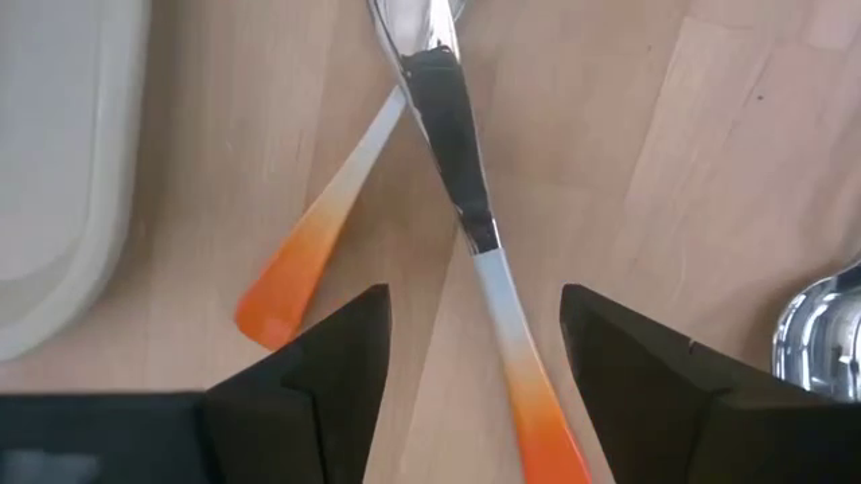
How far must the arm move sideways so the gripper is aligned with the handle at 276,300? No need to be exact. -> left: 2 inches
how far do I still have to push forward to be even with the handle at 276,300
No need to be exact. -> 1 inch
